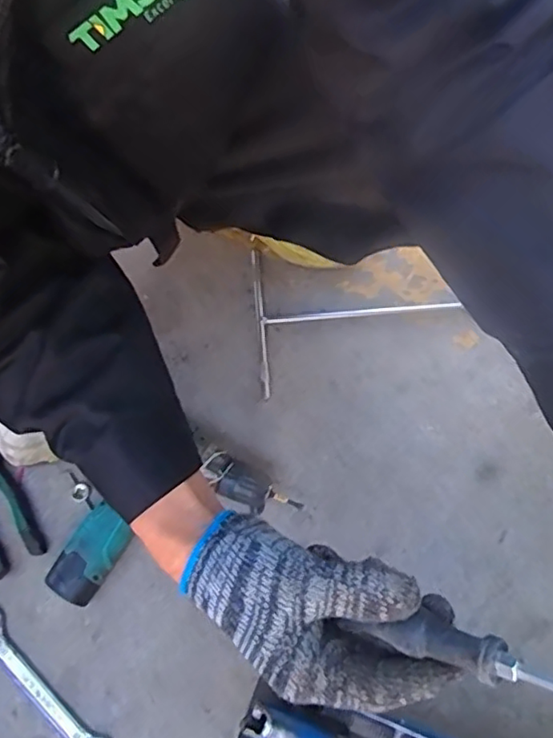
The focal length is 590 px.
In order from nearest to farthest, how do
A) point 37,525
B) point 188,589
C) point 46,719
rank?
1. point 188,589
2. point 46,719
3. point 37,525

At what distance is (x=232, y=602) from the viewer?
317 millimetres

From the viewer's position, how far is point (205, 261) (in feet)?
2.392

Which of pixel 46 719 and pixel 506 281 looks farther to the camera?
pixel 46 719

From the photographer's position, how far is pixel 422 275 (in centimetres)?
72.3

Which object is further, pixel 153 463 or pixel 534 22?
pixel 153 463

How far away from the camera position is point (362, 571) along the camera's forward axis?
311 mm

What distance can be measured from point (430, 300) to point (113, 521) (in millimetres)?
431

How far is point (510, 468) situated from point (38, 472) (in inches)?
20.09

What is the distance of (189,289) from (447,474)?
36.2 cm

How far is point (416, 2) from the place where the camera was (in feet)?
0.795

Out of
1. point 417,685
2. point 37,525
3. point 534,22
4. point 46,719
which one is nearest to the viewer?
point 534,22

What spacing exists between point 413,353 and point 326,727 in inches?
15.47

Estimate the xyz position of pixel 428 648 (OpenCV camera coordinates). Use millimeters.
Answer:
(77, 141, 299)

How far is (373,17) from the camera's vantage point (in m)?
0.247

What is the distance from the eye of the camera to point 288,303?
2.335ft

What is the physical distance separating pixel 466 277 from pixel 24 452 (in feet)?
1.603

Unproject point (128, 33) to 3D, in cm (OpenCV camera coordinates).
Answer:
(-5.7, -12.9, 22.7)

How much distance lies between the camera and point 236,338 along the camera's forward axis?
690 mm

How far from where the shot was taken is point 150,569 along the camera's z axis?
2.025ft

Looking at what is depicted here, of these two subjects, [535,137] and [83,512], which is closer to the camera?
[535,137]

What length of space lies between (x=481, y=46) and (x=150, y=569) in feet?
1.801

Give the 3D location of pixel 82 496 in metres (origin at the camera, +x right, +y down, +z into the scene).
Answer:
(-0.208, 0.136, 0.637)
